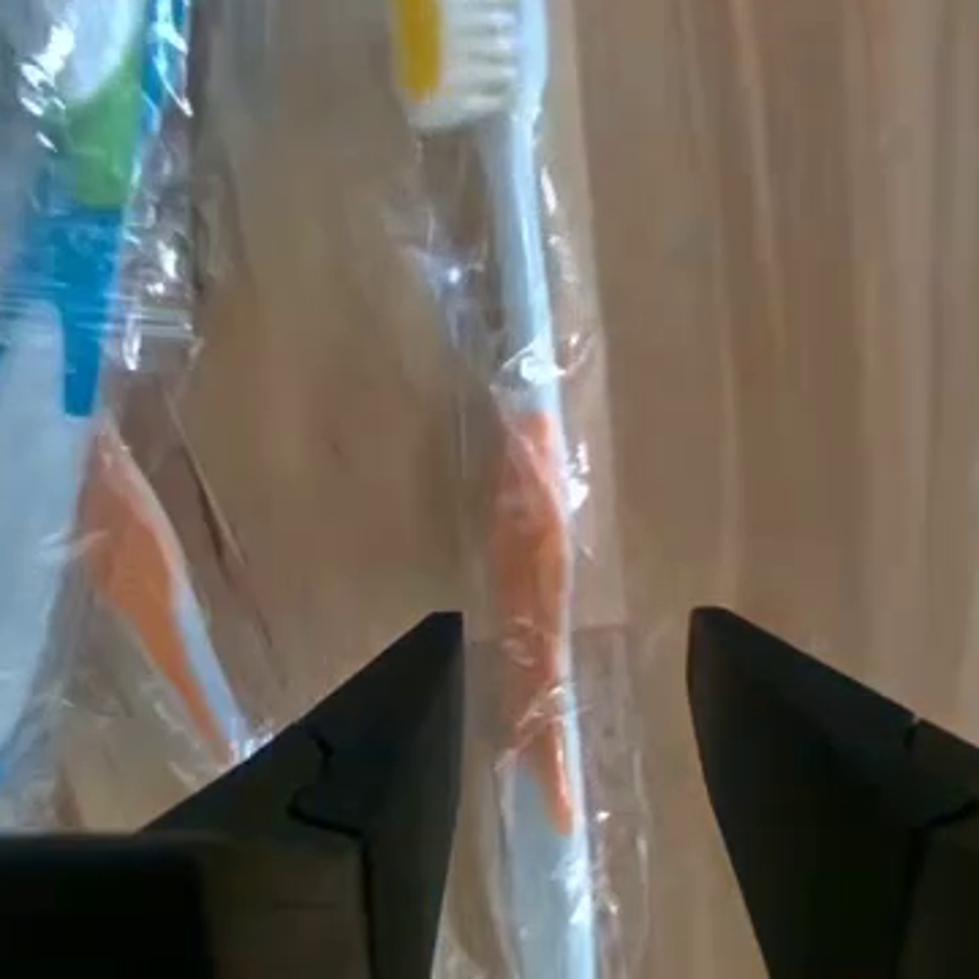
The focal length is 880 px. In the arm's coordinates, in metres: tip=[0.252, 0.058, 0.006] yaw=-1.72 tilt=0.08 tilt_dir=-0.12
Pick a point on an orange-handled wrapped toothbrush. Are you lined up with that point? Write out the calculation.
Orange-handled wrapped toothbrush: pixel (526, 518)
Where the gripper would land: (581, 587)
Offset right in the picture ≈ -0.008 m
Offset up in the picture ≈ 0.010 m
Picture right, in the arm's axes = (cos(yaw), sin(yaw)) = (cos(-1.72), sin(-1.72)) = (-0.149, -0.989)
Picture up, in the arm's axes = (-sin(yaw), cos(yaw)) = (0.989, -0.149)
Move = offset right × picture right + offset up × picture up = -0.008 × (-0.149, -0.989) + 0.010 × (0.989, -0.149) = (0.011, 0.006) m
New position = tip + move = (0.252, 0.058) + (0.011, 0.006) = (0.263, 0.064) m
Distance to move = √(0.011² + 0.006²) = 0.013 m
Lined up (within 0.02 m)? 0.013 < 0.02, so yes
